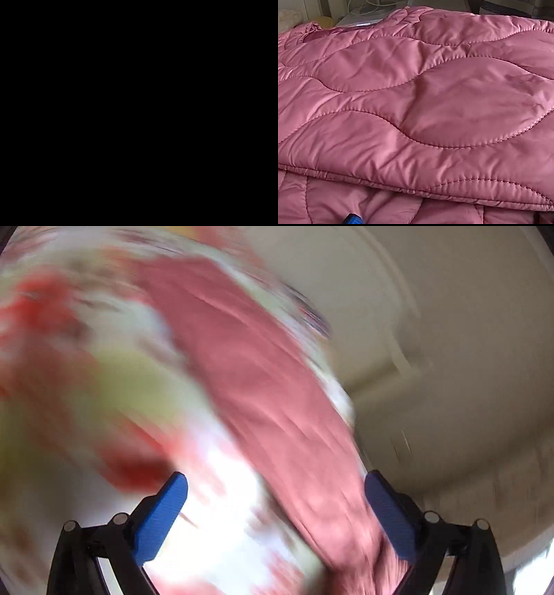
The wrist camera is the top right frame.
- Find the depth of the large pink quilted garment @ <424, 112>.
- about 12.5 centimeters
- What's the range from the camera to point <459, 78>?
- about 13.9 centimeters
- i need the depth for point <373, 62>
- about 17.6 centimeters
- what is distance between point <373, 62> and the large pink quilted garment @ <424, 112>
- about 7.4 centimeters
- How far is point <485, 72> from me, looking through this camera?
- about 13.8 centimeters
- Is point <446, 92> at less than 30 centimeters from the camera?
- yes
